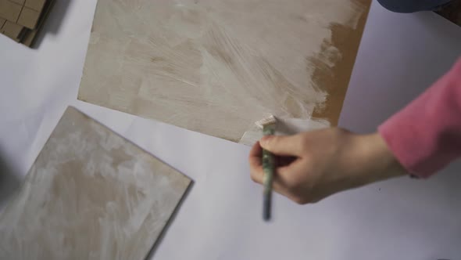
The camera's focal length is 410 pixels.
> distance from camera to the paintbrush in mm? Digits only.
474
